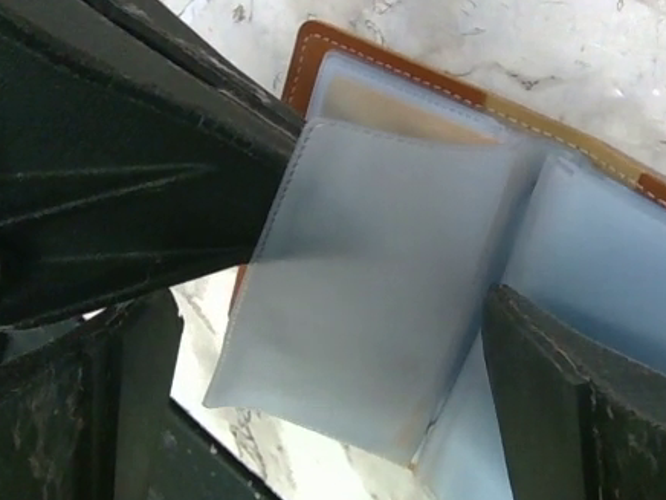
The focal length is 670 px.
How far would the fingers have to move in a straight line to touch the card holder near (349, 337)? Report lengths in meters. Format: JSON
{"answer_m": 0.010}
